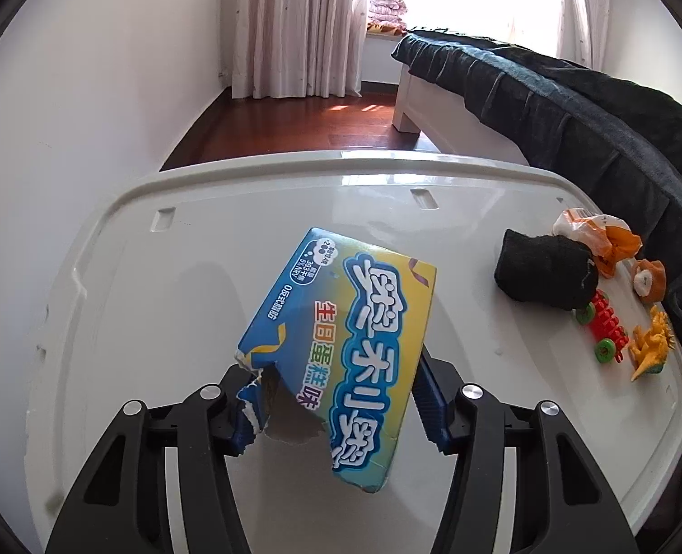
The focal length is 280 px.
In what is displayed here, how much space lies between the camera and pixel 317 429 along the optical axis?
11.7 cm

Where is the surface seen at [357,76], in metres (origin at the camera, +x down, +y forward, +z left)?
(-1.242, 1.395, -0.104)

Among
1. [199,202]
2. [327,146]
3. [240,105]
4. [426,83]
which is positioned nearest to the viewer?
[199,202]

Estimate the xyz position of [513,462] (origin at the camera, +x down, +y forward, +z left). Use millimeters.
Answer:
(102, 104, -93)

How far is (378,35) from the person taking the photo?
1.248m

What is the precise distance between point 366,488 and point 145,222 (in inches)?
9.42

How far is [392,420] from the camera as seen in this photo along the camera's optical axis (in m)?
0.074

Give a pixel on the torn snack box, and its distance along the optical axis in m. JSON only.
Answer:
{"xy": [340, 340], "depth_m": 0.080}

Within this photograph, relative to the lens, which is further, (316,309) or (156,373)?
(156,373)

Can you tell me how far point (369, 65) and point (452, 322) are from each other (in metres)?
1.902

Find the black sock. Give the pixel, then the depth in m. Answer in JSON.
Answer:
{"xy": [544, 270], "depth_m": 0.151}

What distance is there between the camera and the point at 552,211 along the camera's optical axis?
0.256m

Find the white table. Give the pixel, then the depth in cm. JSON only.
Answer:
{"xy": [205, 258], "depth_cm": 17.3}

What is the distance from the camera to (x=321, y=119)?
4.041 feet

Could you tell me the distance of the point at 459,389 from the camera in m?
0.073

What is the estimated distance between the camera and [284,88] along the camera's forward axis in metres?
1.366

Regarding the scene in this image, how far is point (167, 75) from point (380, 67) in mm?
1381

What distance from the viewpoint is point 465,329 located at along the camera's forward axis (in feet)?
0.514

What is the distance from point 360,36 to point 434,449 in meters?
1.844

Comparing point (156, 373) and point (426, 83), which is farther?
point (426, 83)
